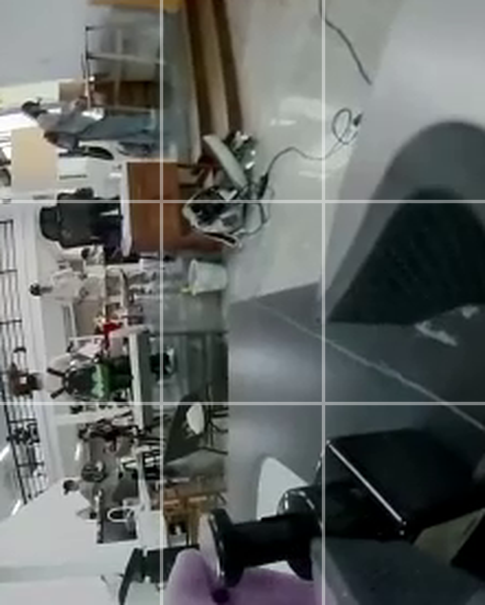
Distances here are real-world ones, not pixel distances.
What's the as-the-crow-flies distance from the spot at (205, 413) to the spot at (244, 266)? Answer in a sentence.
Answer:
Measured point to point, the spot at (205, 413) and the spot at (244, 266) are 3.4 ft apart.
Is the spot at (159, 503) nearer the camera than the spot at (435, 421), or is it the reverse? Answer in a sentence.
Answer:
In this photo, of the spot at (159, 503) and the spot at (435, 421), the one closer to the camera is the spot at (435, 421).
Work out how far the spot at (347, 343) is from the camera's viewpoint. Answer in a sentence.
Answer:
Looking through the camera, the spot at (347, 343) is about 0.8 ft away.
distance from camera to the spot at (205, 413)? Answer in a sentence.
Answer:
The depth of the spot at (205, 413) is 6.6 ft.
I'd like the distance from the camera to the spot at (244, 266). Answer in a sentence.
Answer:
The image puts the spot at (244, 266) at a depth of 7.8 ft.
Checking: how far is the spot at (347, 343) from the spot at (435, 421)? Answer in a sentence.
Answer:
The distance from the spot at (347, 343) to the spot at (435, 421) is 0.3 ft.
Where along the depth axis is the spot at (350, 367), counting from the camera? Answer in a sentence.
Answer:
The camera sees the spot at (350, 367) at a depth of 0.8 ft.
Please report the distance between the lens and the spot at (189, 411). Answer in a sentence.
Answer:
From the viewpoint of this photo, the spot at (189, 411) is 6.5 ft away.
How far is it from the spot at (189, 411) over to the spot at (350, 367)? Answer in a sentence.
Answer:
The real-world distance between the spot at (189, 411) and the spot at (350, 367) is approximately 6.2 ft.
